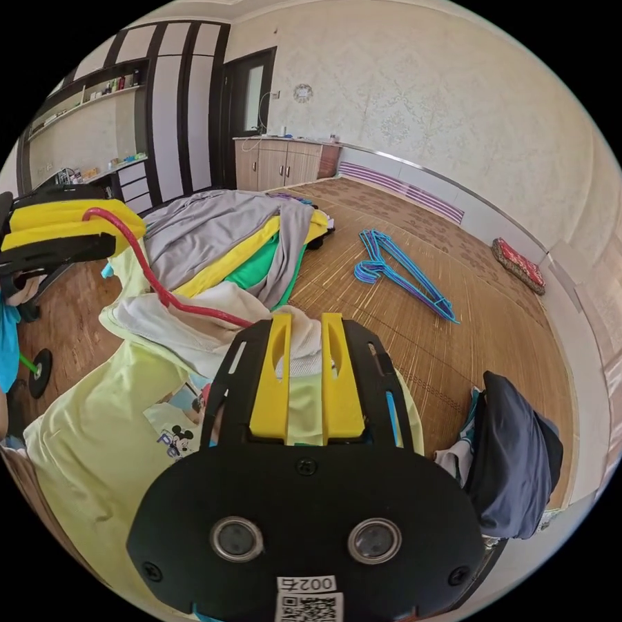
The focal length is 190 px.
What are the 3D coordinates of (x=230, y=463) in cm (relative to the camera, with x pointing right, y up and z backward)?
(-2.3, -4.3, -4.2)

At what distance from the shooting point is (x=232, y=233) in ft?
1.879

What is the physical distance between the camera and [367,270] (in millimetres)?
563

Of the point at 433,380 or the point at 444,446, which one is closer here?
the point at 444,446

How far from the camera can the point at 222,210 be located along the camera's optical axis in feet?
2.244

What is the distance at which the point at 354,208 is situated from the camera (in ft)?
3.748

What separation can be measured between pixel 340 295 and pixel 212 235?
45.5 centimetres

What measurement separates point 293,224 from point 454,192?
1960mm

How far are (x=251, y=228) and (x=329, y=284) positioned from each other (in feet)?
0.976

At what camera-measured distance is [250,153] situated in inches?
71.95

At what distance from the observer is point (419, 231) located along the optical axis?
110.0cm

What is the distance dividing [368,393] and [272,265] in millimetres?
499

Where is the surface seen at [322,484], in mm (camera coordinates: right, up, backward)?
(3, -46, -39)

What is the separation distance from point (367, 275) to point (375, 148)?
6.489ft

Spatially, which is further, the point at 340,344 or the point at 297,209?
the point at 297,209

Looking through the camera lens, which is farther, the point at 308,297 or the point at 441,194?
the point at 441,194

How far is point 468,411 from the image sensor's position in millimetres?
346

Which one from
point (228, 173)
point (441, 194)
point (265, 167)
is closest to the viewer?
point (441, 194)

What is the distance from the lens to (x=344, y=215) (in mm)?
1024

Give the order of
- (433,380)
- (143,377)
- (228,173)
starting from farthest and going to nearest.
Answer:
(228,173) → (433,380) → (143,377)

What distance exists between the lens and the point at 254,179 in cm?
206.2

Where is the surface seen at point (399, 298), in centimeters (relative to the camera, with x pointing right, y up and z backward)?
(28.0, 4.1, -57.6)

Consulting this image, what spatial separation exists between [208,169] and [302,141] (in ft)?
7.177
